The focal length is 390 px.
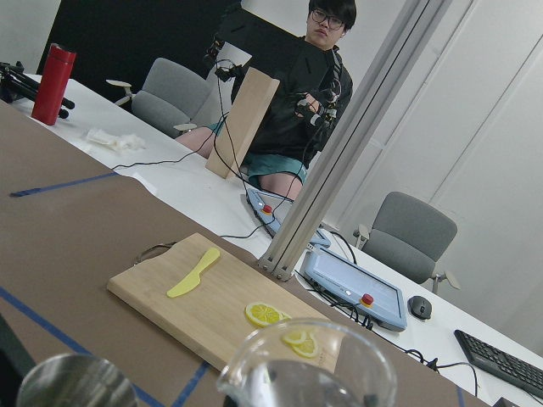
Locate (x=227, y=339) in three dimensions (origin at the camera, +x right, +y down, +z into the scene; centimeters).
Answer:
(-6.0, 18.5, 52.9)

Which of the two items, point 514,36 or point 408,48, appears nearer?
point 408,48

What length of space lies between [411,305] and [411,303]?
13 millimetres

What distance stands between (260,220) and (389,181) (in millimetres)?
1575

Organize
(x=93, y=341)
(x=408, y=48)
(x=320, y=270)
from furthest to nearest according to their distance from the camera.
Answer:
1. (x=320, y=270)
2. (x=408, y=48)
3. (x=93, y=341)

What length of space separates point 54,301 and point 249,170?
131.2 cm

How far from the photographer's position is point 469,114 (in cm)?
234.6

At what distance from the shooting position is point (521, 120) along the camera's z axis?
2286 mm

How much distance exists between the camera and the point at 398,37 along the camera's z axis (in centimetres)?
61.8

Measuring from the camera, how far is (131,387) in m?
0.185

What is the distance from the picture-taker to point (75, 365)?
0.544 ft

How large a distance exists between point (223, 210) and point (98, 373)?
3.361 feet

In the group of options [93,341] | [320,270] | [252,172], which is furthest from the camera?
[252,172]

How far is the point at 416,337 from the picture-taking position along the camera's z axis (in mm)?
1048

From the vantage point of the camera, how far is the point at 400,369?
68.8 centimetres

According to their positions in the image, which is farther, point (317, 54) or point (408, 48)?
point (317, 54)

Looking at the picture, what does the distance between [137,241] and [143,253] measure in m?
0.034

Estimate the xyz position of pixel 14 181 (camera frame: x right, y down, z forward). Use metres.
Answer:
(-0.429, -0.035, 0.651)

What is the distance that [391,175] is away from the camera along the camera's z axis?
8.387 ft

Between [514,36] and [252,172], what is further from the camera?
[514,36]

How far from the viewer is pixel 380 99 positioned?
0.643 m

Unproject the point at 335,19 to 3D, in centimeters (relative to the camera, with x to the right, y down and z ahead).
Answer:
(24.6, -71.2, 152.9)

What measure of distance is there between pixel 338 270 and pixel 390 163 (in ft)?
5.224
